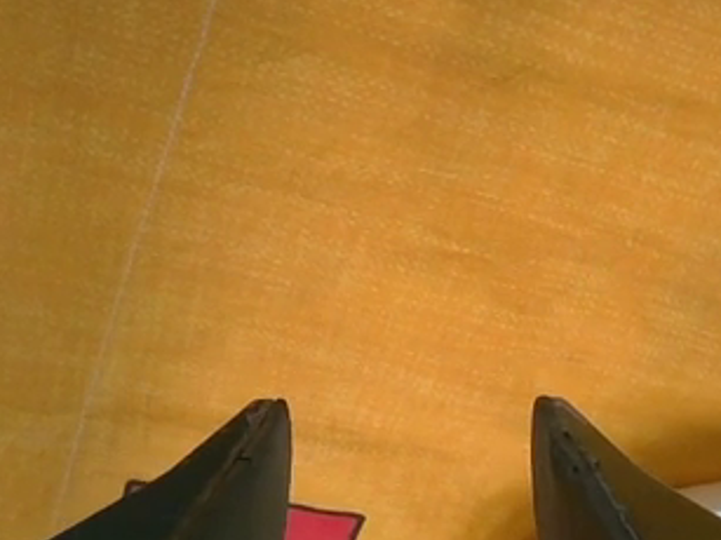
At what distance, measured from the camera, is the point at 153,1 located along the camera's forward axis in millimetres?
194

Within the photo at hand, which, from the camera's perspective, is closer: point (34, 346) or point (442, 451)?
point (34, 346)

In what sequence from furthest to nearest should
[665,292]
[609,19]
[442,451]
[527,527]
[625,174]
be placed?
[527,527] → [442,451] → [665,292] → [625,174] → [609,19]

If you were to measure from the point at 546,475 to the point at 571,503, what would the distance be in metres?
0.021

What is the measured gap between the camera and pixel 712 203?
0.235 m

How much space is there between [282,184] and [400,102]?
34 mm

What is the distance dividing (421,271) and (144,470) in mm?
101

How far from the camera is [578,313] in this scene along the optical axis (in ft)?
0.818

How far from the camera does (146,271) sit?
0.230m

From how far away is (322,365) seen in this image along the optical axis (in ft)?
0.827

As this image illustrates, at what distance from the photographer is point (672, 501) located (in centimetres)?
9.6

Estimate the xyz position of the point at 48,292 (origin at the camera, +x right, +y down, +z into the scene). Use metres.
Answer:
(-0.077, 0.006, 0.230)

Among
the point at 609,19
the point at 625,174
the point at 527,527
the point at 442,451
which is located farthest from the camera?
the point at 527,527

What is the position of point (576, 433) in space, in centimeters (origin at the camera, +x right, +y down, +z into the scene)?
(2.9, 2.2, 12.1)

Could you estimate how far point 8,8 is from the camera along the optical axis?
7.57 inches

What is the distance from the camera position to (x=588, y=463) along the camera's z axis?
109mm

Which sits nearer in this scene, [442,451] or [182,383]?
[182,383]

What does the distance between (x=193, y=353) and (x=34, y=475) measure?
63 mm

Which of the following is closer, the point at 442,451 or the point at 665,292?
the point at 665,292

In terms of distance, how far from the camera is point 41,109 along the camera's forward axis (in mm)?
204

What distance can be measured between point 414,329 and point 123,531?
161 millimetres

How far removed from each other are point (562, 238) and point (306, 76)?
0.261 feet

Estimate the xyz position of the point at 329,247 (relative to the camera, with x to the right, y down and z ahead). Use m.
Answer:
(-0.007, -0.005, 0.230)
